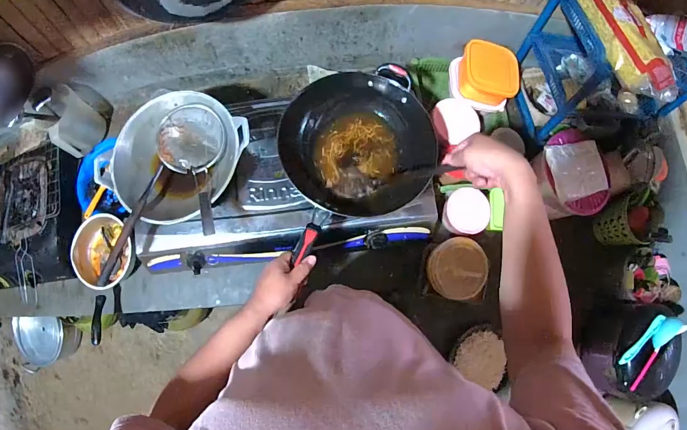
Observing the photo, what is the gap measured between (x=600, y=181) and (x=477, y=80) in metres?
0.40

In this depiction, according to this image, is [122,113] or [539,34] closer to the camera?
[539,34]

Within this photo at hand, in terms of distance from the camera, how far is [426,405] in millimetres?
289

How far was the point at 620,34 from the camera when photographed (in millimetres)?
548

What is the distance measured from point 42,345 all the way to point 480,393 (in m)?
1.82

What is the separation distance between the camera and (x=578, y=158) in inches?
31.55

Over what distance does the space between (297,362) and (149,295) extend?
69.8cm

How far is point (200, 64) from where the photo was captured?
0.89 metres

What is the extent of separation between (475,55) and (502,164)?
52.5cm

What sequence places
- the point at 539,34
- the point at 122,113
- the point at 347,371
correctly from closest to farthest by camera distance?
the point at 347,371
the point at 539,34
the point at 122,113

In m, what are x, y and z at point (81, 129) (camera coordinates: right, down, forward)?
(-0.698, -0.246, 0.838)

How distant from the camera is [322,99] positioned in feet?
2.49

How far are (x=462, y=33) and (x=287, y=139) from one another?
55.5 cm

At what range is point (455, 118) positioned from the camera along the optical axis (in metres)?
0.92

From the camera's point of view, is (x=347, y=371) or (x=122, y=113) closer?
(x=347, y=371)

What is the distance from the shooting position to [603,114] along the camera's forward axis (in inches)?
36.94

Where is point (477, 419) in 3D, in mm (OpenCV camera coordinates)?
(111, 164, 267)

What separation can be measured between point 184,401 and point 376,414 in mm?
321

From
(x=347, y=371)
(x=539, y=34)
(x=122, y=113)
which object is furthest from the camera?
(x=122, y=113)

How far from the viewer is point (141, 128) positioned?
30.85 inches

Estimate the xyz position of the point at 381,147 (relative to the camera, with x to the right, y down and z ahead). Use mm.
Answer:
(83, -149, 833)

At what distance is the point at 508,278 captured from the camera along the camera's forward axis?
48.1cm
